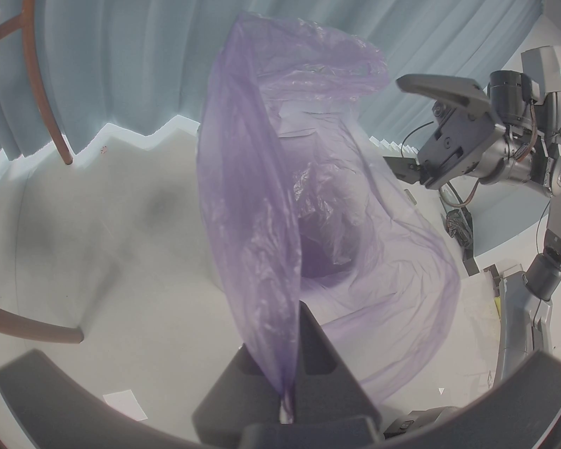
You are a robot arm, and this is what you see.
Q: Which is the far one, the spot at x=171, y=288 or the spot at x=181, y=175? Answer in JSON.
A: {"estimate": "spot at x=181, y=175"}
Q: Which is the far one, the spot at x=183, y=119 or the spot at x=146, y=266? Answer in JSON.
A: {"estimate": "spot at x=183, y=119"}
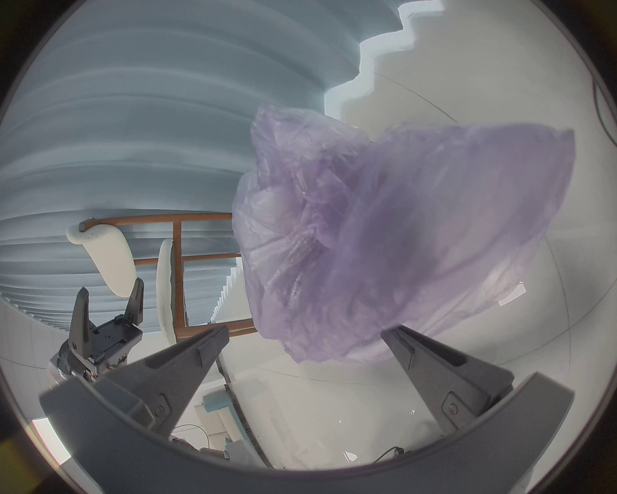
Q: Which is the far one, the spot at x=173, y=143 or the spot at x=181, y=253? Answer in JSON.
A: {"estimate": "spot at x=181, y=253"}
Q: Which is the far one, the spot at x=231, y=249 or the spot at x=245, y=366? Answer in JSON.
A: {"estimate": "spot at x=245, y=366"}
